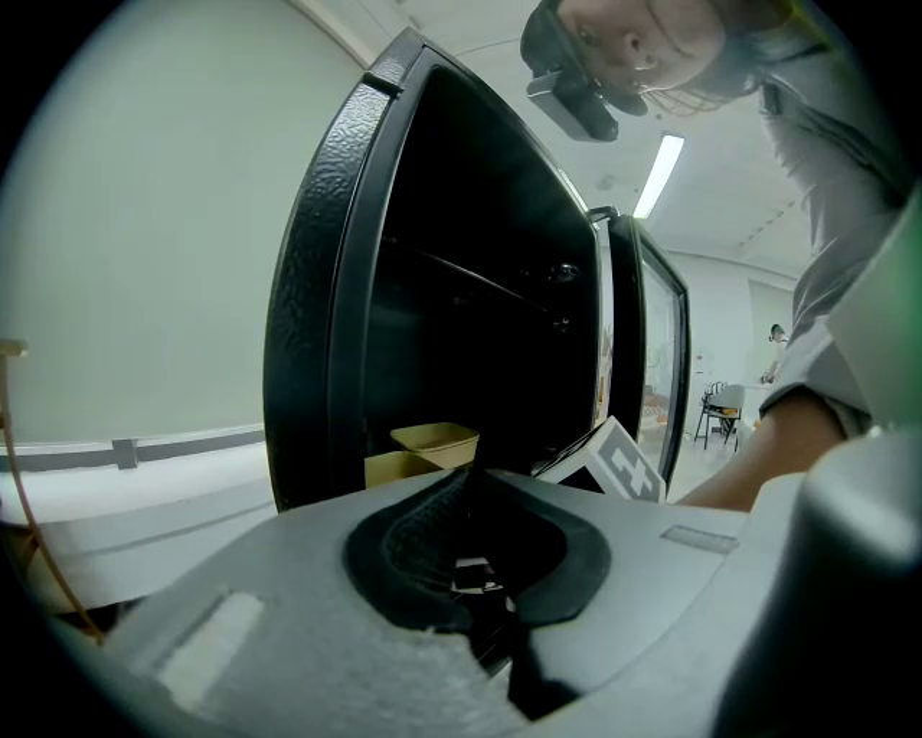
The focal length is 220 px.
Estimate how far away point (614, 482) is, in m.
0.08
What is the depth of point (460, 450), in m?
0.39
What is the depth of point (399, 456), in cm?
31.5
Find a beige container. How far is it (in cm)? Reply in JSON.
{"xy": [450, 447], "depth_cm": 36.9}
